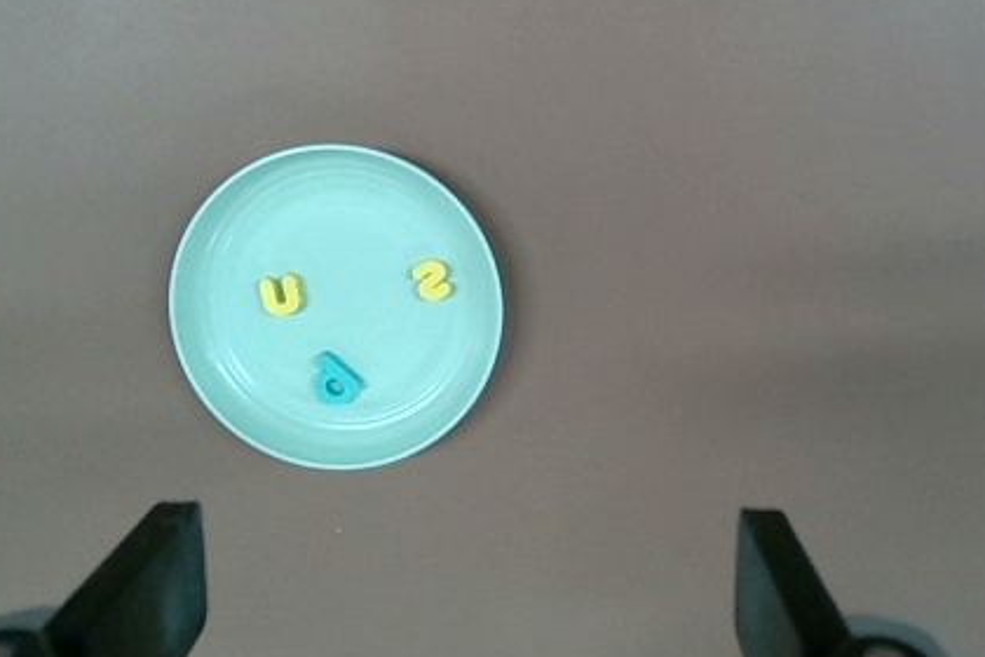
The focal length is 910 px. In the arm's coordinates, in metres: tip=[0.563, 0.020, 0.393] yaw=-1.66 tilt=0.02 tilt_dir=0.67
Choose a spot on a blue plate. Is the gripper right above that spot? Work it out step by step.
Blue plate: at (336, 282)
Going straight down, the gripper lands at: (523, 230)
Gap right in the image ≈ -0.115 m
Gap up in the image ≈ -0.030 m
Image right, in the arm's axes = (cos(yaw), sin(yaw)) = (cos(-1.66), sin(-1.66)) = (-0.089, -0.996)
Image up, in the arm's axes = (-sin(yaw), cos(yaw)) = (0.996, -0.089)
Move = gap right * image right + gap up * image up = -0.115 * (-0.089, -0.996) + (-0.030) * (0.996, -0.089) = (-0.020, 0.117) m
New position = tip + move = (0.563, 0.020) + (-0.020, 0.117) = (0.543, 0.137) m
Length of the move = sqrt((-0.020)^2 + 0.117^2) = 0.119 m
Lined up (within 0.02 m)? 0.119 >= 0.02, so no
